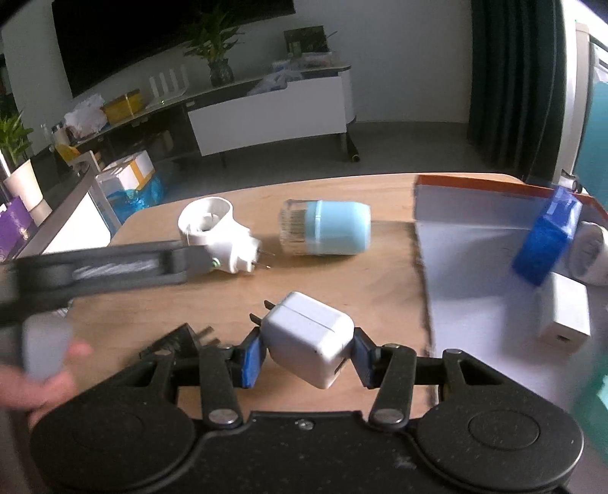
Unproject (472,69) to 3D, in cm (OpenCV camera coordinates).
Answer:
(86.1, -102.9, 101.3)

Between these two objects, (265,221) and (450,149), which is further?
(450,149)

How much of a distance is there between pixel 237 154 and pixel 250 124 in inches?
19.15

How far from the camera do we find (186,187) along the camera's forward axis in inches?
48.85

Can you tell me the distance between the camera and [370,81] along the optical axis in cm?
118.2

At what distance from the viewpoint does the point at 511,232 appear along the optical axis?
22.2 centimetres

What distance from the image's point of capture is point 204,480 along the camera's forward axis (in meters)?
0.037

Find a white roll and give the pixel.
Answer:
(588, 255)

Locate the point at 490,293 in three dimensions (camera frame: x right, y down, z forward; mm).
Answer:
(140, 20, 183)

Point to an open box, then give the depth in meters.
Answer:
[475, 273], 0.198 meters

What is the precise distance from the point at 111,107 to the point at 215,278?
1.468 m

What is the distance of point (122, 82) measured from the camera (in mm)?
1066

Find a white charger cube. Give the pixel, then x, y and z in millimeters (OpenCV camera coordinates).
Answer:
(309,338), at (1, 28, 109)

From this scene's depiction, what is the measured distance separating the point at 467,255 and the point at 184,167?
1523mm

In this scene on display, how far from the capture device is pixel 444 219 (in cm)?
24.2

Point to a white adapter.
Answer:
(562, 313)

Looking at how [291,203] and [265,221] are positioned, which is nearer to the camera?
[291,203]

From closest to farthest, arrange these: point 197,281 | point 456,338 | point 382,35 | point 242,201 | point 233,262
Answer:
1. point 456,338
2. point 233,262
3. point 197,281
4. point 242,201
5. point 382,35

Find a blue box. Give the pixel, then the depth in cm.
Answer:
(547, 243), 15.1 cm

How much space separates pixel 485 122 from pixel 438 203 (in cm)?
124.7

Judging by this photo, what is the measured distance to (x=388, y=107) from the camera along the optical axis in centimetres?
128.7

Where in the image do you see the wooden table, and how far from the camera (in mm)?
[361, 281], 215 mm

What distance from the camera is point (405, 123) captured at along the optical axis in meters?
1.323
